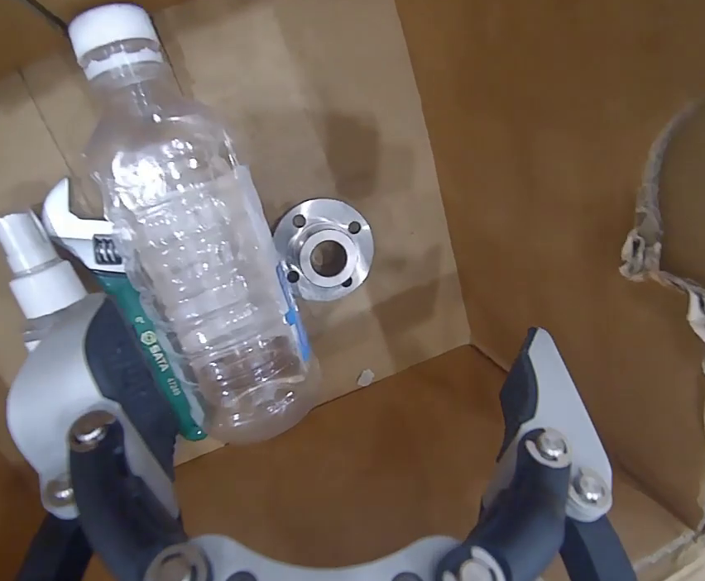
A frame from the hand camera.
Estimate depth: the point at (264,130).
approximately 198 mm
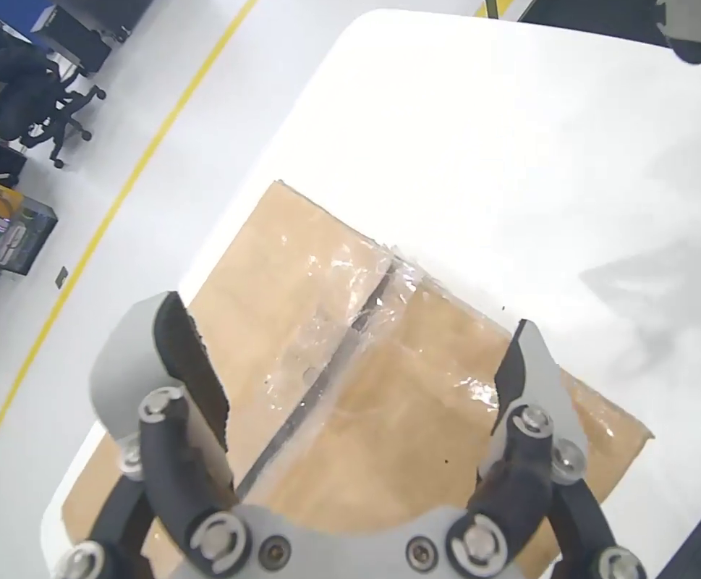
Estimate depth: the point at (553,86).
approximately 345 mm
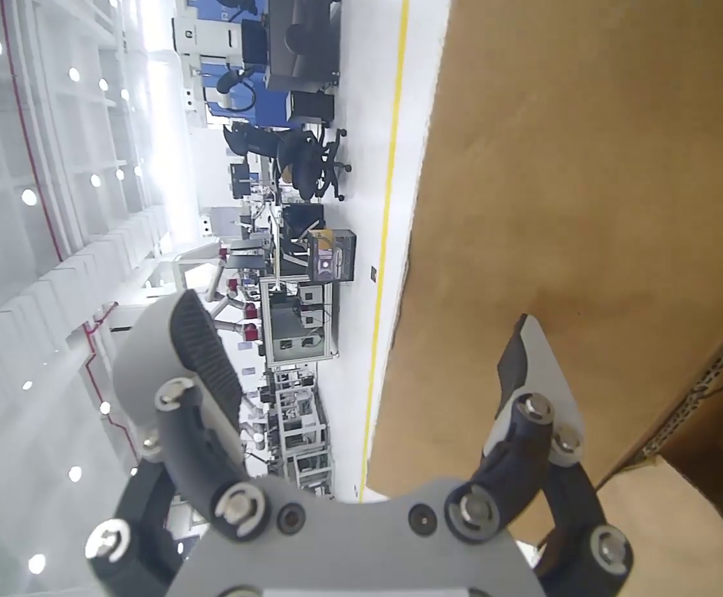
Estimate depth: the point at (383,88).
approximately 2037 mm
